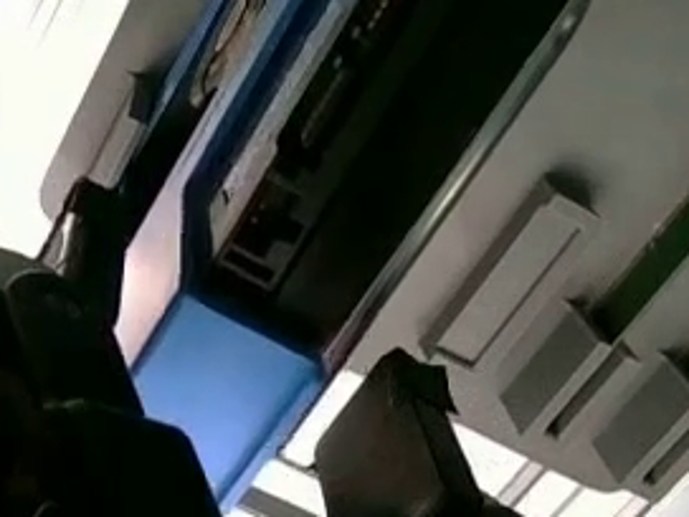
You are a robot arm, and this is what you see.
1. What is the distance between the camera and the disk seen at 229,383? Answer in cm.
12.5
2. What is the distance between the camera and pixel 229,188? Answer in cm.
13.2
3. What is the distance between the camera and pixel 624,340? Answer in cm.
30.5
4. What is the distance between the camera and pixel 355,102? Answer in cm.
12.0
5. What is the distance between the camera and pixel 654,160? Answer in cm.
29.2
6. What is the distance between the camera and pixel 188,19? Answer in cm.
26.0
